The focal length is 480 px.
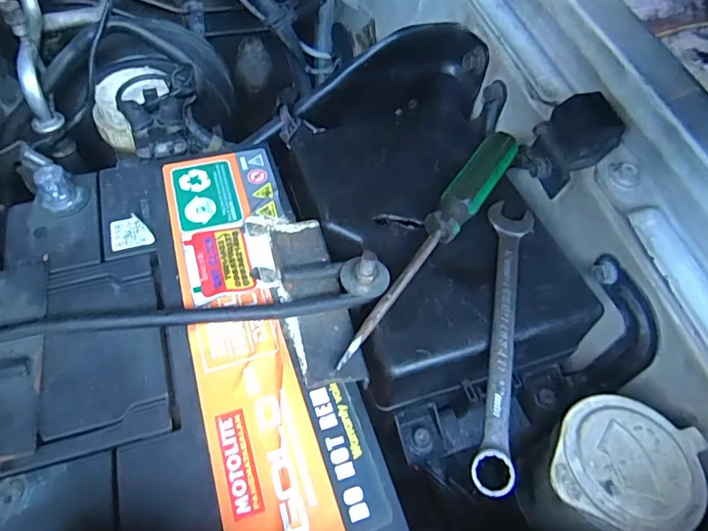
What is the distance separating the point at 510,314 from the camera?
24.4cm

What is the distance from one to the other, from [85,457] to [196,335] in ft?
0.225

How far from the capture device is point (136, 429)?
0.671 ft

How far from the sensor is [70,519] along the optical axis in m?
0.180

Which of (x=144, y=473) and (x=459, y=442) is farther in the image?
(x=459, y=442)

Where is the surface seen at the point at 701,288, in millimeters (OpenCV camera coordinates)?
(166, 11, 246)

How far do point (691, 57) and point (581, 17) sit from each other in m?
2.597

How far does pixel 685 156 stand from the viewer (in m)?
0.263

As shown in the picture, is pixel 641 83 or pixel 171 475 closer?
pixel 171 475

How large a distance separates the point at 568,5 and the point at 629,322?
0.652 ft

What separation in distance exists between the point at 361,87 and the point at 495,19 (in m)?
0.100

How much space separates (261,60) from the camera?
25.90 inches

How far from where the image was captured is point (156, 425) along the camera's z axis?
206 mm

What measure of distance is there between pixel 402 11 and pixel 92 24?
298 millimetres

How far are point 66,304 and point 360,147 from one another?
19.6 centimetres

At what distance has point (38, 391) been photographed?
0.681ft

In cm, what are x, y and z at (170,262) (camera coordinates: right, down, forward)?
(-10.1, -0.2, 25.7)

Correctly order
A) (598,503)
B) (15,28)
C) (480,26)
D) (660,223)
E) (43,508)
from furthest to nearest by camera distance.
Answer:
(15,28) > (480,26) > (660,223) > (598,503) > (43,508)

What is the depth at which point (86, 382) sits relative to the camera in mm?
213

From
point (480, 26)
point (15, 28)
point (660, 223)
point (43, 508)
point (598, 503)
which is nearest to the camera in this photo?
point (43, 508)

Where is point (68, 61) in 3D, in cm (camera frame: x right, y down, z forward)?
(-27.7, -19.8, 44.9)

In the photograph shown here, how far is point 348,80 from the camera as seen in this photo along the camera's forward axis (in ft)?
1.152
